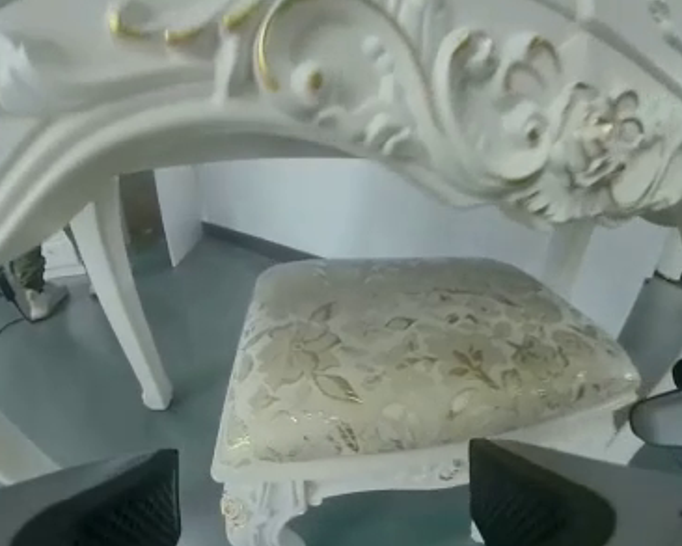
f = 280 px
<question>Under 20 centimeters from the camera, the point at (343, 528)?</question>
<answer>no</answer>
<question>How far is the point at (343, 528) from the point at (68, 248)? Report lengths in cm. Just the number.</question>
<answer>192.8</answer>
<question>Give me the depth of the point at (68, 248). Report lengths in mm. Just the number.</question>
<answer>1235</answer>
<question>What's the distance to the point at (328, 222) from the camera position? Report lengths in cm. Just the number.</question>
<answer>117.6</answer>
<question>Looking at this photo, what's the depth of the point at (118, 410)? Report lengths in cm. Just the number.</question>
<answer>64.8</answer>
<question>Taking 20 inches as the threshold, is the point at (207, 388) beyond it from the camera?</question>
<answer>yes</answer>
